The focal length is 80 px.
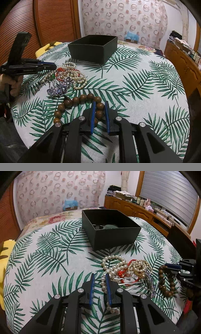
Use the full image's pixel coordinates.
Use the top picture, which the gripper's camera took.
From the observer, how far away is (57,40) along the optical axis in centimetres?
86.4

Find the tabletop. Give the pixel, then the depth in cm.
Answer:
[144, 100], 12.9 cm

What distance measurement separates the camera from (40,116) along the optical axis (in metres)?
0.113

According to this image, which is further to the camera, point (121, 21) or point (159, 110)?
point (121, 21)

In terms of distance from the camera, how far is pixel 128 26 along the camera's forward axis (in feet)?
4.796

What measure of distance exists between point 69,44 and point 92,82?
155 millimetres

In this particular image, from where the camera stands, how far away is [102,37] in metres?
0.262

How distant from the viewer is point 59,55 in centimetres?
28.8

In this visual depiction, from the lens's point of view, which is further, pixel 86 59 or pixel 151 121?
pixel 86 59

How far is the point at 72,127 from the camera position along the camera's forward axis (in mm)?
63

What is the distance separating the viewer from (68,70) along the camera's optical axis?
188mm

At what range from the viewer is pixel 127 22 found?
1.389m

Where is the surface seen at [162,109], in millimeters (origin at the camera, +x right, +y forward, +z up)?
(124, 111, -48)

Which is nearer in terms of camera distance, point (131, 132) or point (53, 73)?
point (131, 132)

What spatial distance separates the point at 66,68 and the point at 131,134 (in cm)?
20.2

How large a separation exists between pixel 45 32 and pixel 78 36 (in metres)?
0.843

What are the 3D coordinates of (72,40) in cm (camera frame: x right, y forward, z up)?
(-49.9, 114.7, 78.6)

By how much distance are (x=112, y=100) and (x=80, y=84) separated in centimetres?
7.8

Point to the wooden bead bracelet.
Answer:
[80,99]
